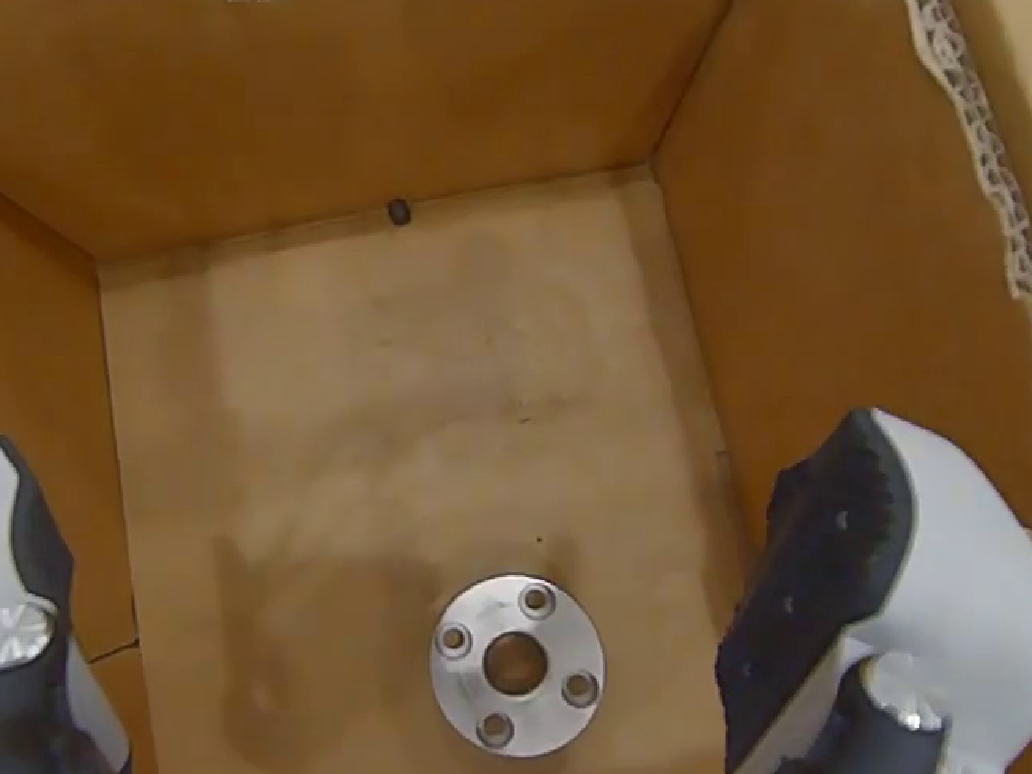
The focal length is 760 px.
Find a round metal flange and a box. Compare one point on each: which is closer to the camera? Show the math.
Round metal flange: at (517, 659), depth ~ 24.2 cm
Box: at (1007, 87), depth ~ 11.8 cm
Compare the depths: 11.8 < 24.2
Closer to the camera: box
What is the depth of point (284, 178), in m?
0.248
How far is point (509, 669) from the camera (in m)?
0.242
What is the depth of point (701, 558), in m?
0.259
